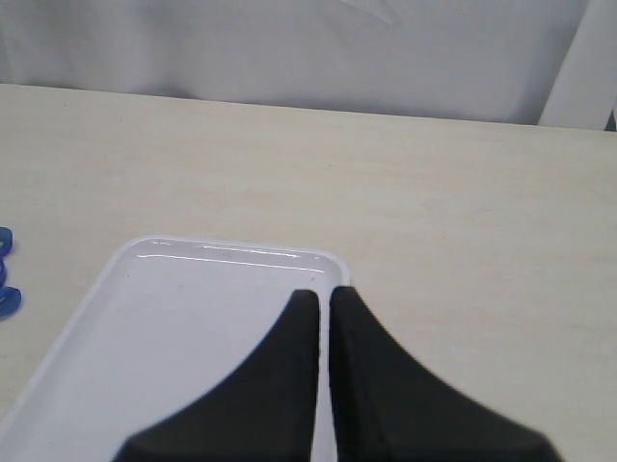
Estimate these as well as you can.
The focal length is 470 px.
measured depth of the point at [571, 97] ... 24.8 inches
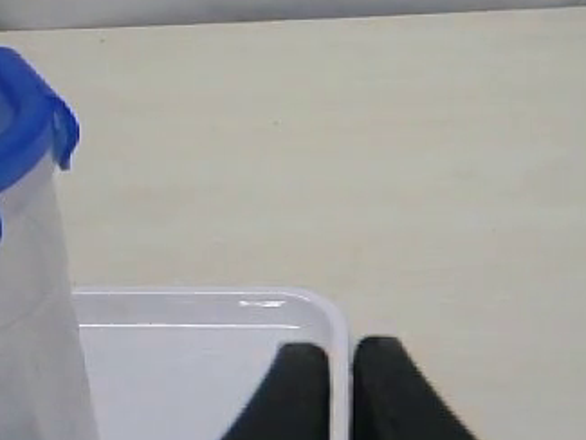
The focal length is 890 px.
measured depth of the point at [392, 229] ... 18.5 inches
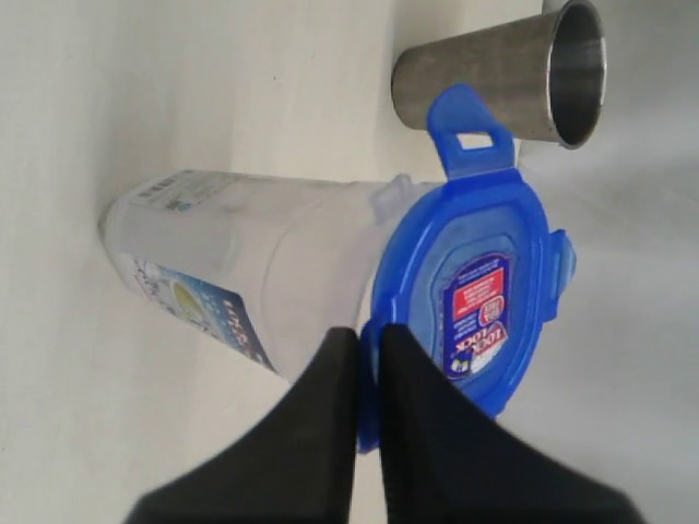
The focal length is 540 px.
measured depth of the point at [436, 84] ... 14.8 inches
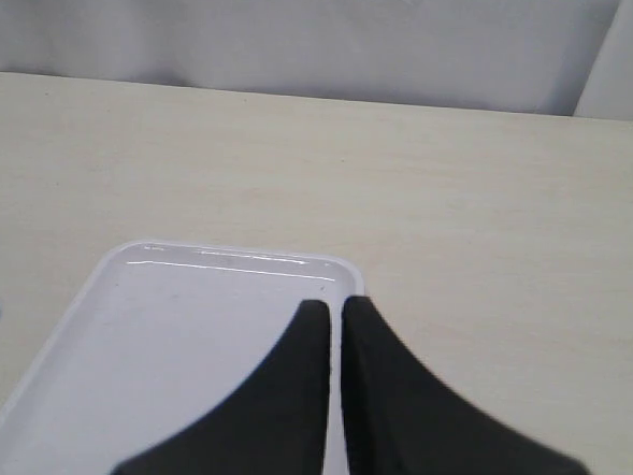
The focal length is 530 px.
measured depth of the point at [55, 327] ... 14.3 inches
